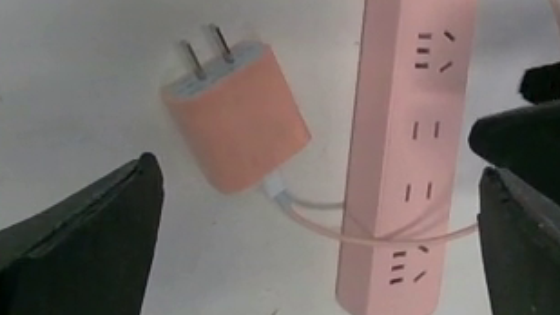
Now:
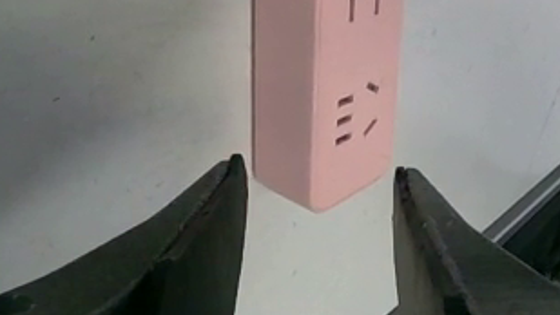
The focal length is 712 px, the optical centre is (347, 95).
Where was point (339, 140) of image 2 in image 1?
[393, 281]
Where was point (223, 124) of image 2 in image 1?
[317, 257]
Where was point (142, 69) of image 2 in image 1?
[267, 213]
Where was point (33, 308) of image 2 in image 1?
on the gripper
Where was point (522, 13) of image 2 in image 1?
out of view
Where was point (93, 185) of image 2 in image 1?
[226, 280]
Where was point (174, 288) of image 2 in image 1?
on the gripper
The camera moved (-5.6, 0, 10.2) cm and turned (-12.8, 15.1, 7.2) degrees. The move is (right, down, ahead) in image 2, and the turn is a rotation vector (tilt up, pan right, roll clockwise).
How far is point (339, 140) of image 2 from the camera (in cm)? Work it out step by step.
In image 1: (393, 281)
Lens distortion: small
With the camera's turn undone = (393, 281) rotated by (12.8, -15.1, -7.2) degrees = (218, 124)
Disparity in x = 218 - 339 = -121 px
Pixels from centre = 218 - 347 = -129 px
Depth = (focal length × move right - pixels from centre × move ahead) / disparity = (712 × (-5.6) - (-129) × 10.2) / (-121) = (-3987.2 - (-1315.8)) / (-121) = -2671.4 / (-121) = 22.1 cm
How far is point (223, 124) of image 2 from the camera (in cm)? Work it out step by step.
In image 1: (317, 257)
Lens distortion: small
With the camera's turn undone = (317, 257) rotated by (12.8, -15.1, -7.2) degrees = (137, 113)
Disparity in x = 137 - 223 = -86 px
Pixels from centre = 137 - 347 = -210 px
Depth = (focal length × move right - pixels from centre × move ahead) / disparity = (712 × (-5.6) - (-210) × 10.2) / (-86) = (-3987.2 - (-2142)) / (-86) = -1845.2 / (-86) = 21.5 cm
